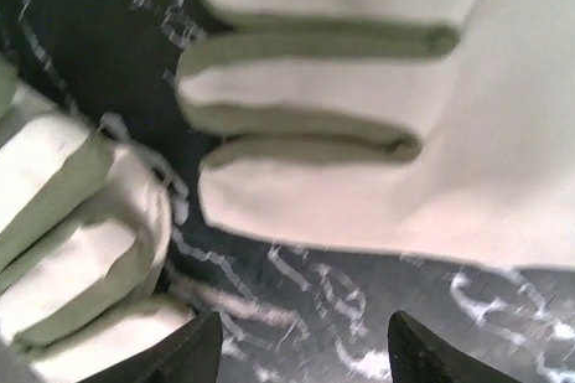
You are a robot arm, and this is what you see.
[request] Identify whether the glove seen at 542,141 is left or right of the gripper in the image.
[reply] Pretty sure it's right.
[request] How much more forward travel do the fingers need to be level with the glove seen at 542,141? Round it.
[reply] The glove seen at 542,141 is 0.05m ahead.
